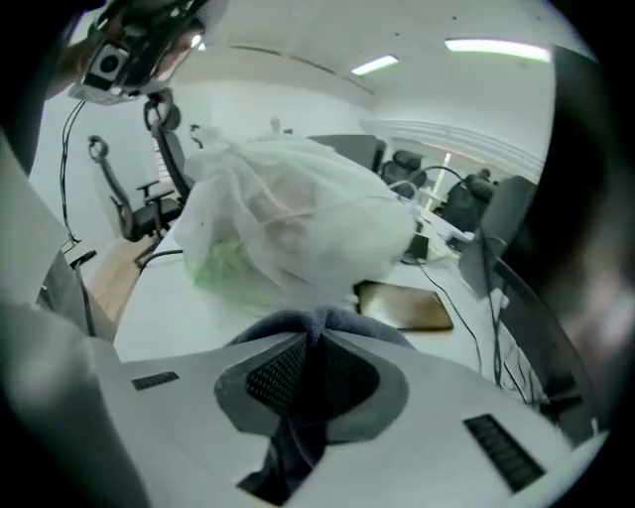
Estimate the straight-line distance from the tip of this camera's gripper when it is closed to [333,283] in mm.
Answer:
70

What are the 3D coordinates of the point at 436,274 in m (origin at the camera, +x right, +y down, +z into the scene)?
(0.246, 0.038, 0.262)

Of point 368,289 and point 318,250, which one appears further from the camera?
point 368,289

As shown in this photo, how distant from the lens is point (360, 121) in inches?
134.53

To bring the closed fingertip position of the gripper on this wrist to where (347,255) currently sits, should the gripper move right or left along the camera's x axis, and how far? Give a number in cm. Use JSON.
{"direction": "right", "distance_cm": 3.8}

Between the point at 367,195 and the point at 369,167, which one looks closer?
the point at 367,195

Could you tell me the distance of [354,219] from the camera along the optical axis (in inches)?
5.64

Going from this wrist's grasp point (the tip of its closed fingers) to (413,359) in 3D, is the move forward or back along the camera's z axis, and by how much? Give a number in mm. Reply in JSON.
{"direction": "back", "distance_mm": 49}

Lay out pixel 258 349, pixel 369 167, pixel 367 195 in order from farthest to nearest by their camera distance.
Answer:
pixel 369 167
pixel 367 195
pixel 258 349

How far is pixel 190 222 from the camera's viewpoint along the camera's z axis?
14.1 centimetres

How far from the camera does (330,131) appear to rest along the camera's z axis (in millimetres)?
3368

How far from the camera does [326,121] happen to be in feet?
10.464

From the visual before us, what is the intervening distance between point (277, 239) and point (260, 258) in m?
0.026

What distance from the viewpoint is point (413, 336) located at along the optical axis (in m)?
0.154

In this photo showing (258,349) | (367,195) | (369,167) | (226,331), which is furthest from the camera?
(369,167)

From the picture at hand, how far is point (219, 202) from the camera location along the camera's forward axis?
0.132m

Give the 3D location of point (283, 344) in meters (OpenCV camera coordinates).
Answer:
(-0.020, 0.052, 0.080)

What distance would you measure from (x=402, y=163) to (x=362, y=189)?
1589 mm

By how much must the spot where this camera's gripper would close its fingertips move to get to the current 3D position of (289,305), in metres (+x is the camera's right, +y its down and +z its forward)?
(-0.023, 0.001, 0.051)

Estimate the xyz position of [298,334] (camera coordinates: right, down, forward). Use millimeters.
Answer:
(-13, 55, 96)

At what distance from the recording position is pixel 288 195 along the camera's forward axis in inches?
5.31

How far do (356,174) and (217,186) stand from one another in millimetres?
153

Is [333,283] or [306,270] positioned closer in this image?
[306,270]

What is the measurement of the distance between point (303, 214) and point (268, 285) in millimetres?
81

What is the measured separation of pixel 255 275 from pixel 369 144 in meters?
0.565

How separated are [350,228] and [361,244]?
0.87 inches

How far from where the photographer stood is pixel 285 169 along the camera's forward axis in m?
0.138
